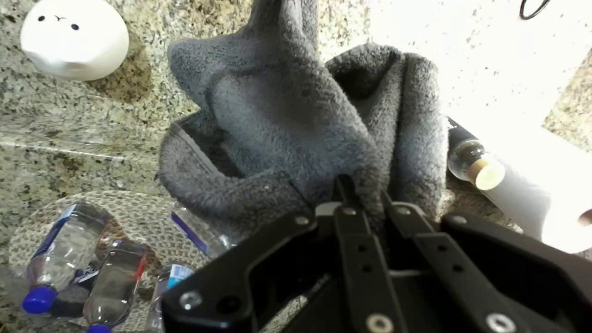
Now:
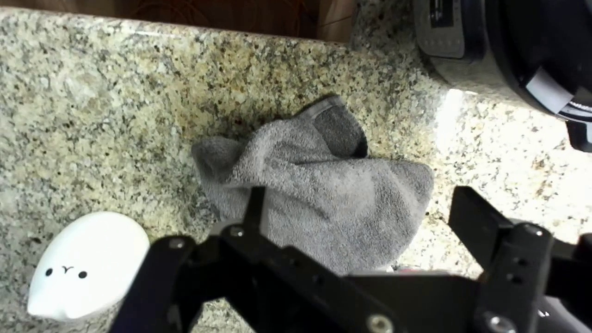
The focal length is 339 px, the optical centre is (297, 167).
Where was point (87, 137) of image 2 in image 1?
out of view
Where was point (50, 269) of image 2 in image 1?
[42, 16]
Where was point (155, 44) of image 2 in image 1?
out of view
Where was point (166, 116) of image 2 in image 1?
out of view
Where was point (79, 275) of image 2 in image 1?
[72, 27]
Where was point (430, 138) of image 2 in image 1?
out of view
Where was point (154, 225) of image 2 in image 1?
[133, 21]
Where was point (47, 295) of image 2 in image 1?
[41, 37]
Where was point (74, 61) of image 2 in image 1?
out of view
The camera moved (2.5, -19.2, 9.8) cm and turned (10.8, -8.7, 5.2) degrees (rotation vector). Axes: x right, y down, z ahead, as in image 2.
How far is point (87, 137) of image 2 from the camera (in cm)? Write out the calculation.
Same point in image 1: out of view, so can't triangulate
Estimated depth ≈ 45.9 cm
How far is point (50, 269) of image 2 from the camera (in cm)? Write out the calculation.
Same point in image 1: (42, 16)
Lens distortion: small
With the camera's turn undone = (42, 16) rotated by (-10.8, 8.7, -5.2) degrees = (118, 115)
Disparity in y = 115 - 269 = -154 px
Pixels from centre = 115 - 167 = -52 px
Depth = (focal length · move down - pixels from centre · move ahead) / disparity = (339 · (-19.2) - (-52) · 9.8) / (-154) = (-6508.8 - (-509.6)) / (-154) = -5999.2 / (-154) = 39.0 cm
